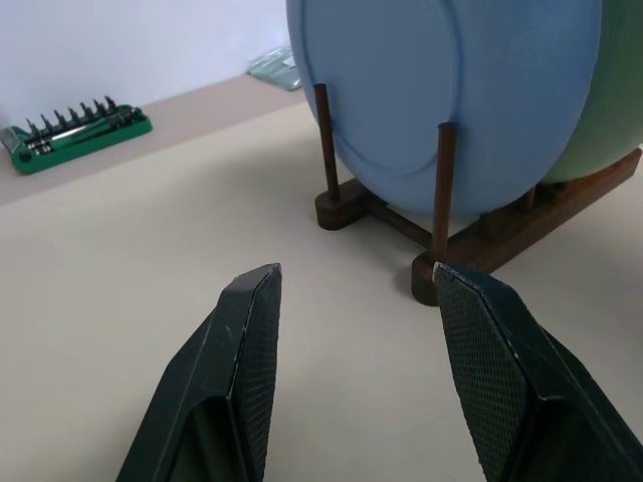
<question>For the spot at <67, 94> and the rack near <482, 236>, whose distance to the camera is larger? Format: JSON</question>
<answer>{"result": "spot at <67, 94>"}</answer>
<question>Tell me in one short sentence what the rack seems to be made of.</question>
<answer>The rack seems to be made of dark brown wood.</answer>
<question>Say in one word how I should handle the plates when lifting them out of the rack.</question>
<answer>Gently</answer>
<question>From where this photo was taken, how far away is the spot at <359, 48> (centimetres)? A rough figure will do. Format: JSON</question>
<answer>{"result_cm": 20}</answer>
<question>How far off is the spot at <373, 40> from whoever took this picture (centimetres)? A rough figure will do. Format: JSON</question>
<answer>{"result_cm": 19}</answer>
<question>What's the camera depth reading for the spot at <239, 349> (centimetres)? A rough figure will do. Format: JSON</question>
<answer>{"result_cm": 7}</answer>
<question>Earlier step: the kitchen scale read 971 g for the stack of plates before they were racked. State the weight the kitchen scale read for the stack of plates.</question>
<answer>The kitchen scale read 971 g.</answer>
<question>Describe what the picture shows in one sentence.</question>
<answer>Two dark gripper fingers reach over a pale table towards a dark rack holding a blue plate and a green plate, with a green holder of small bits in the background.</answer>
